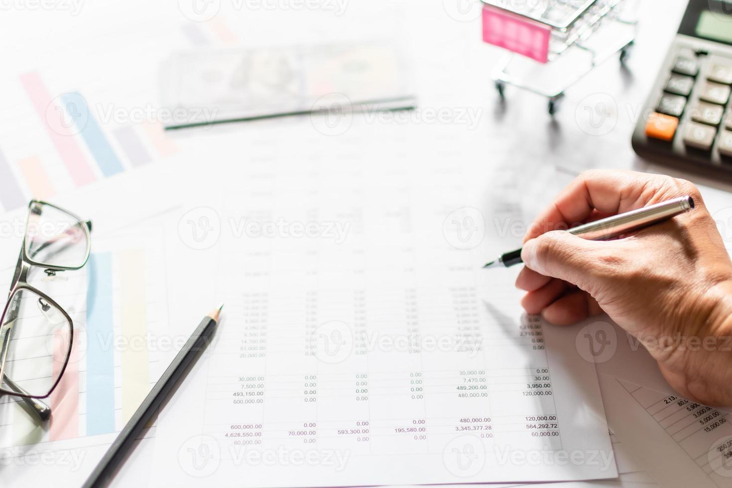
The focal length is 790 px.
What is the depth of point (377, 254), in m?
0.461
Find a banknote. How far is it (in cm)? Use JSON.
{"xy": [283, 82], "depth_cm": 52.0}
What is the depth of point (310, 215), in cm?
47.5
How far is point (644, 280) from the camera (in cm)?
39.1
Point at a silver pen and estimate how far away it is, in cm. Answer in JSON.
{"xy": [613, 226], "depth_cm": 40.9}
